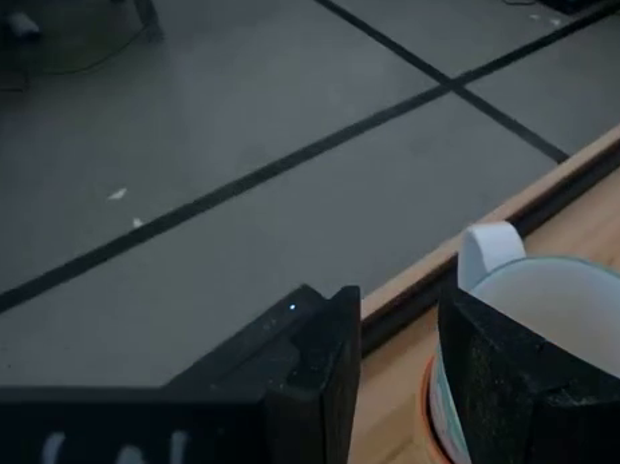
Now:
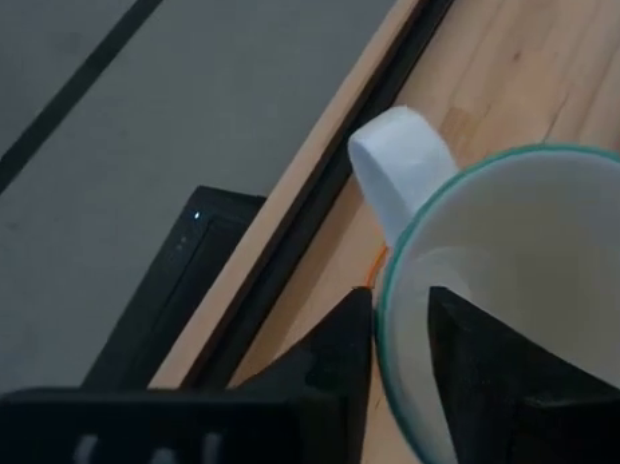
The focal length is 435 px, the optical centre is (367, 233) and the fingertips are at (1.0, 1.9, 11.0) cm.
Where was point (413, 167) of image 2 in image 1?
[496, 256]
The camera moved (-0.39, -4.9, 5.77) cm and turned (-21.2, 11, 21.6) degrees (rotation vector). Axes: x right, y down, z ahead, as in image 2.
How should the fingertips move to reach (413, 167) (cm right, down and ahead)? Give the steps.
Same point in image 1: (496, 256)
Lens distortion: small
With the camera's turn undone = (496, 256) rotated by (21.2, -11, -21.6) degrees = (384, 60)
Disparity in y = 60 − 167 = -107 px
Pixels from centre = 60 − 233 = -173 px
Depth = (focal length × move down − pixels from centre × move ahead) / disparity = (435 × (-4.9) − (-173) × 5.77) / (-107) = (-2131.5 − (-998.21)) / (-107) = -1133.29 / (-107) = 10.6 cm
Right of the camera = (x − centre x) × depth / focal length = (413 − 367) × 10.6 / 435 = 1.1 cm
Down from the camera = (y − centre y) × depth / focal length = (167 − 233) × 10.6 / 435 = -1.6 cm
From the fingertips = (right, down, depth) − fingertips = (1.1, -1.6, 10.6) − (1.0, 1.9, 11.0) = (0.1, -3.5, -0.4) cm
Between the fingers? no
